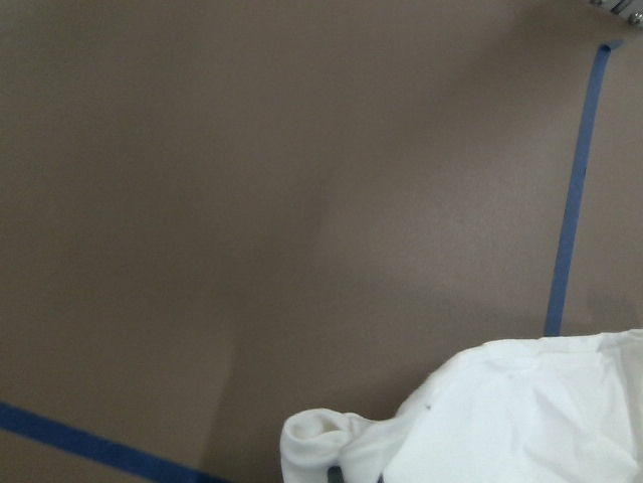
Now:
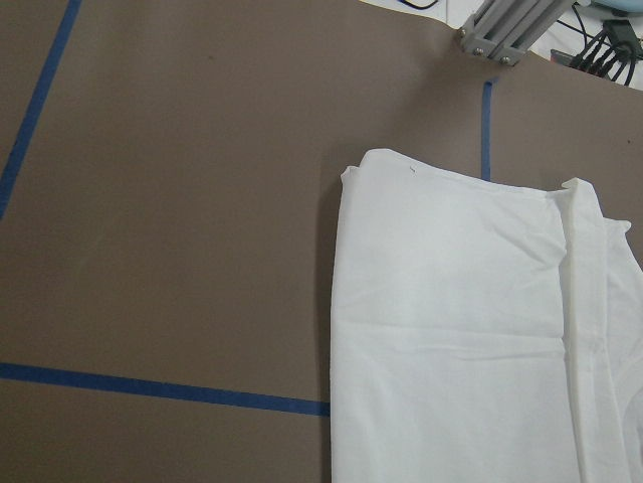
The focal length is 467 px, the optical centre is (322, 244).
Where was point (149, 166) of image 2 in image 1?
[77, 77]
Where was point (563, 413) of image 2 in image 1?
out of view
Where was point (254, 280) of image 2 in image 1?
[189, 267]
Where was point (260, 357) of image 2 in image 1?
[169, 387]
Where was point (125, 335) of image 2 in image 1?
out of view
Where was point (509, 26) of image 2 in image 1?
out of view
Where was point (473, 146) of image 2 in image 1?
[568, 131]
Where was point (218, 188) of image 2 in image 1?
[169, 125]
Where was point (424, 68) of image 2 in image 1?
[513, 12]
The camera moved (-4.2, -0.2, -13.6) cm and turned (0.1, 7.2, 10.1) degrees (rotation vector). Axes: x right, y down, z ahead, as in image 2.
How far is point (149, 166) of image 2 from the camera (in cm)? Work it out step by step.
Match in image 1: (77, 77)
Lens distortion: small
Corrected for the turn = (77, 77) rotated by (-0.1, -7.2, -10.1) degrees = (-32, 119)
Shift in x = -32 − 149 = -181 px
Pixels from centre = -32 − 322 = -354 px
Depth = (focal length × move right − pixels from centre × move ahead) ÷ shift = (467 × (-4.2) − (-354) × (-13.6)) ÷ (-181) = (-1961.4 − 4814.4) ÷ (-181) = -6775.8 ÷ (-181) = 37.4 cm
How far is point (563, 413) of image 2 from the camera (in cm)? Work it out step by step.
Match in image 1: out of view, so can't triangulate
Depth ≈ 40.1 cm
